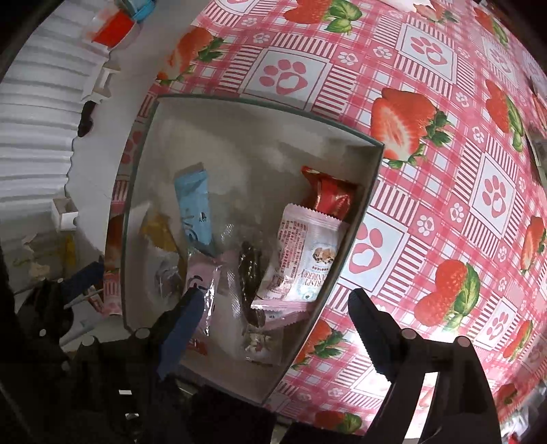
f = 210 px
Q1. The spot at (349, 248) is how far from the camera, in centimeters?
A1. About 13.7 cm.

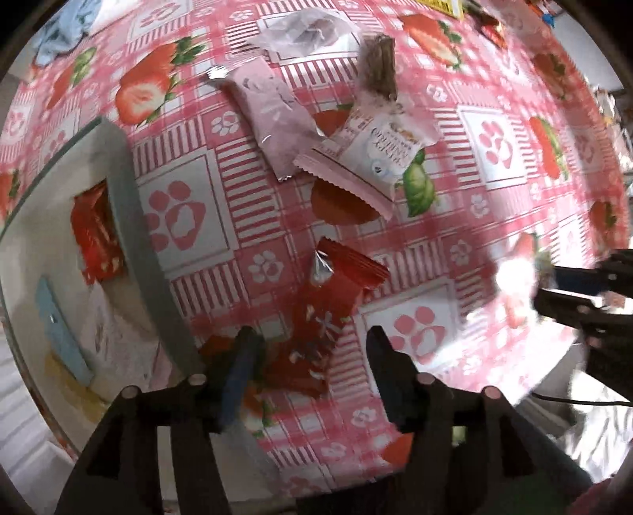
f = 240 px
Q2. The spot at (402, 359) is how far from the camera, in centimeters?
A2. About 8.7 cm.

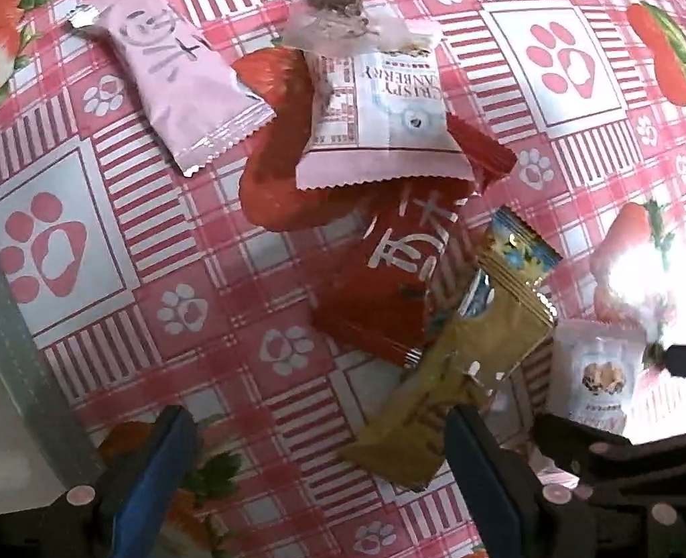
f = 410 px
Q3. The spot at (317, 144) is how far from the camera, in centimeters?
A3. About 12.5 cm.

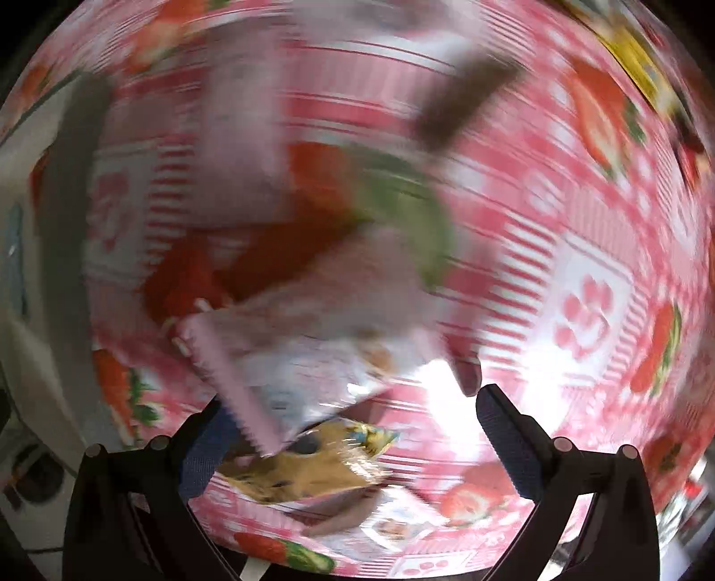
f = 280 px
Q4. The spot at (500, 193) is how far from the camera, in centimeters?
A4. About 9.0 cm.

